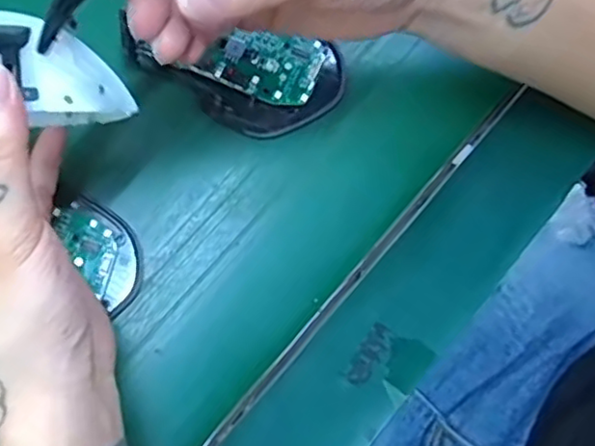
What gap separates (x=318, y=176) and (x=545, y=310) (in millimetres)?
213

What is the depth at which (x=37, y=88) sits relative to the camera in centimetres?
20.9

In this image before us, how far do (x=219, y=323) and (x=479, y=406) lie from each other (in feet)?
0.70

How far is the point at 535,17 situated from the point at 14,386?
25.2cm

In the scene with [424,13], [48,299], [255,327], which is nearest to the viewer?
[48,299]

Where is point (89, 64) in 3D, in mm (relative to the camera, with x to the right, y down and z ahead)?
(-78, -59, 226)

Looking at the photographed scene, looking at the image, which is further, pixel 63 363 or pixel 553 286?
pixel 553 286

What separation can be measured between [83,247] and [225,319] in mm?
77

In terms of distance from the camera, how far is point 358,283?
12.92 inches

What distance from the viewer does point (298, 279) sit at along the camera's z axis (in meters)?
0.32

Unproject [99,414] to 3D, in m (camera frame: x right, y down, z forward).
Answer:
(-0.073, 0.070, 0.228)

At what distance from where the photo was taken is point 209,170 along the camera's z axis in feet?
1.06

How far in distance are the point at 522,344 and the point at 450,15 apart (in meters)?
0.26

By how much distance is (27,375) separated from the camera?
205 millimetres

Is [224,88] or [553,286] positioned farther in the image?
[553,286]

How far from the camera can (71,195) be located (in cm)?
30.6

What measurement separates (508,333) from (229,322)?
0.23 metres

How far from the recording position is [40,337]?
0.21 meters

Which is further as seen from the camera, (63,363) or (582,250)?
(582,250)

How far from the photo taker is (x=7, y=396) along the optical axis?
207mm

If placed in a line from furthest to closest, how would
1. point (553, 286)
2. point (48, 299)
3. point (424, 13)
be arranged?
point (553, 286) > point (424, 13) > point (48, 299)

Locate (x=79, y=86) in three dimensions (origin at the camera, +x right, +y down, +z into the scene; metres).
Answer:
(-0.079, -0.049, 0.218)

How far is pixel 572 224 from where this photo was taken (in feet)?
1.61
